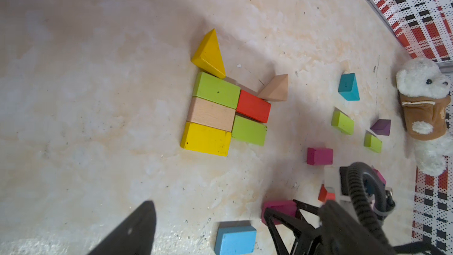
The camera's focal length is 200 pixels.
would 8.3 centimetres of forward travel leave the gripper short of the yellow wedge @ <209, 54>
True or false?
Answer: true
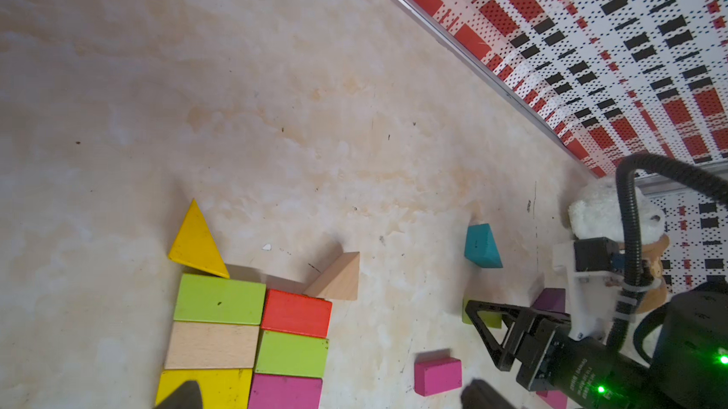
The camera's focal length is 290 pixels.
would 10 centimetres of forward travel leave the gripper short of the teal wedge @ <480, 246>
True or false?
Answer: true
